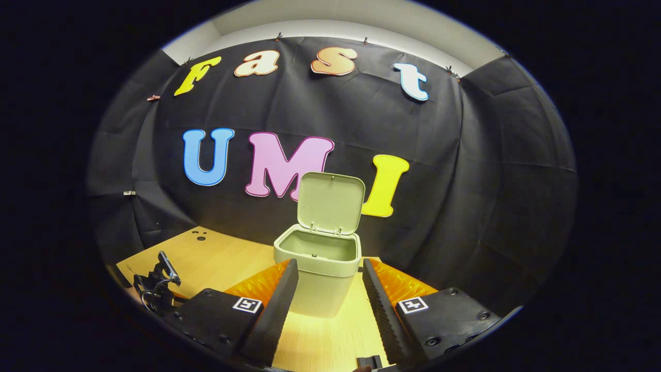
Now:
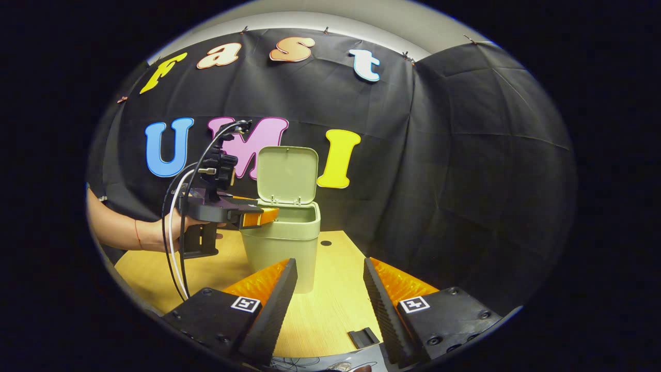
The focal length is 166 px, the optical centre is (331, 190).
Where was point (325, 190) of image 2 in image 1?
[367, 217]
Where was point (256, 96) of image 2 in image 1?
[300, 112]
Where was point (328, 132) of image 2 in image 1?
[376, 157]
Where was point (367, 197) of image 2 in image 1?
[409, 226]
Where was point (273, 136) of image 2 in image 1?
[317, 157]
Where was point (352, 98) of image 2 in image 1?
[402, 119]
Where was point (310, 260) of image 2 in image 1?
[342, 292]
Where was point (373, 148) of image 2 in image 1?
[420, 176]
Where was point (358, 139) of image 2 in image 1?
[406, 166]
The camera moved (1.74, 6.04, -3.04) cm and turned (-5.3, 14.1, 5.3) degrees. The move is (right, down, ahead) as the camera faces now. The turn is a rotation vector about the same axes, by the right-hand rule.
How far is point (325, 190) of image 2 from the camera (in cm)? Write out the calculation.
Match in image 1: (367, 217)
Lens distortion: small
With the camera's turn undone = (367, 217) rotated by (5.3, -14.1, -5.3) degrees = (327, 199)
Parallax in y = 199 - 190 = 9 px, too small to triangulate
Depth ≈ 77.0 cm
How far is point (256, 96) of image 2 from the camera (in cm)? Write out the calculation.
Match in image 1: (300, 112)
Lens distortion: too large to triangulate
Depth ≈ 52.7 cm
